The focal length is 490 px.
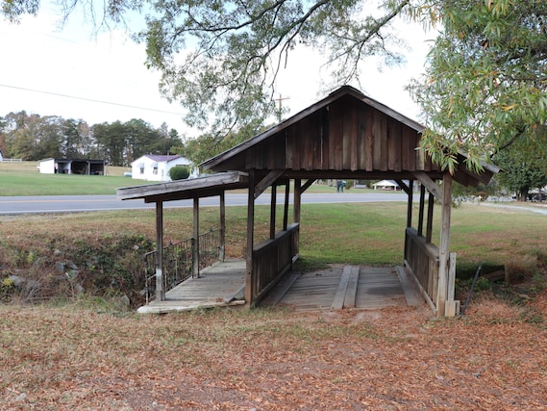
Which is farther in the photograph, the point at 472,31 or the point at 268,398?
the point at 472,31

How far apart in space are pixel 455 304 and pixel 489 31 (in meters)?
4.60

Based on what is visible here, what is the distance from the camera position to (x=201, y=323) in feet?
26.2

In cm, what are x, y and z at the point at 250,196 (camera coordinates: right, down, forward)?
(-43, -16, 905)

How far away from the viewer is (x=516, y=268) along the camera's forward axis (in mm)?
11507

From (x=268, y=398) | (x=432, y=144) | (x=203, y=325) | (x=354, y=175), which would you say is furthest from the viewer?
(x=354, y=175)

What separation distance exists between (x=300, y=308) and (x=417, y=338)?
310cm

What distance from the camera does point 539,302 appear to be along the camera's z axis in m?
8.86

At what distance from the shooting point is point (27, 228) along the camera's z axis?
1378 cm

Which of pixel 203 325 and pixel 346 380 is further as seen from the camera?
pixel 203 325

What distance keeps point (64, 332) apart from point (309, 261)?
33.9 ft

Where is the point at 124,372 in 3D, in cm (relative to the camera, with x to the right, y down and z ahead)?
(-153, 171, 500)

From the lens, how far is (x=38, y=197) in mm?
24505

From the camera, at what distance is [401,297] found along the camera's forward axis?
10.4 m

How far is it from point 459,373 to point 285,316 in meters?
3.86

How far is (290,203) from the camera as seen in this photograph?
1528 inches

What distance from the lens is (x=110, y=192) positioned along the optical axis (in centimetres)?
3049

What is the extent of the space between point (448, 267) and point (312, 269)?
6.38m

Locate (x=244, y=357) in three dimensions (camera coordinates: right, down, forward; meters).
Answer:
(-0.34, 1.80, 5.77)

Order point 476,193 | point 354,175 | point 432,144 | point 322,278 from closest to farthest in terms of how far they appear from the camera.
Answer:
point 432,144, point 354,175, point 322,278, point 476,193

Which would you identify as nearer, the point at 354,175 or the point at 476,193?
the point at 354,175

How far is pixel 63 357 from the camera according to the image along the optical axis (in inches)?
208

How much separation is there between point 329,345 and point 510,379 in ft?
7.24
